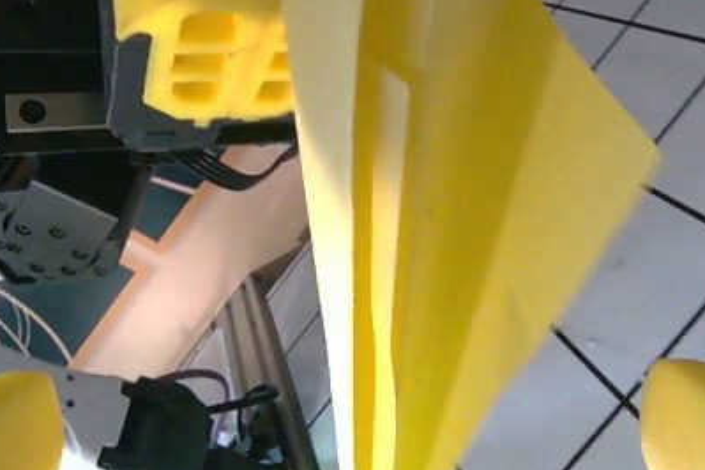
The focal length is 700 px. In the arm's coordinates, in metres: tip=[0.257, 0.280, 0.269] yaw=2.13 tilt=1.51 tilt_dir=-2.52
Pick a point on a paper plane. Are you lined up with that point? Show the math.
Paper plane: at (446, 156)
Spot straight below the gripper: (389, 428)
Gap right in the image ~ 0.031 m
Gap up in the image ~ 0.014 m
Image right, in the arm's axes = (cos(yaw), sin(yaw)) = (cos(2.13), sin(2.13)) = (-0.531, 0.848)
Image up, in the arm's axes = (-sin(yaw), cos(yaw)) = (-0.848, -0.531)
Move = gap right * image right + gap up * image up = 0.031 * (-0.531, 0.848) + 0.014 * (-0.848, -0.531) = (-0.028, 0.019) m
Goal = tip + move = (0.257, 0.280) + (-0.028, 0.019) = (0.229, 0.299) m
Length of the move = sqrt((-0.028)**2 + 0.019**2) = 0.034 m
Lined up (within 0.02 m)? 0.034 >= 0.02, so no
